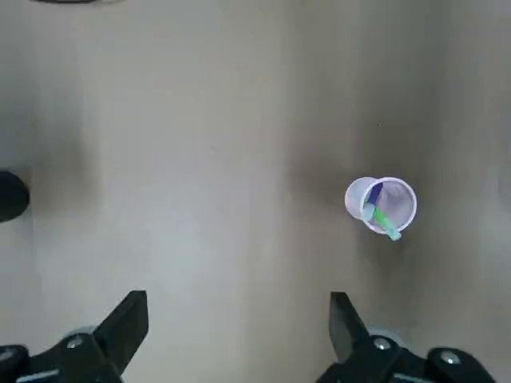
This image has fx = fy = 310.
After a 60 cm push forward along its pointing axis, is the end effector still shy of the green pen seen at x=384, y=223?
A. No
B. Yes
A
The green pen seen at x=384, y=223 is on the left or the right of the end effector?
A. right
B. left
A
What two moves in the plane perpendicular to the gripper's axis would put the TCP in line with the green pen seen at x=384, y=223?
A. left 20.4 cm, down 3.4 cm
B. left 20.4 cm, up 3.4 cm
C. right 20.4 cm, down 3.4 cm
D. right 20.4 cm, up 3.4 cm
C
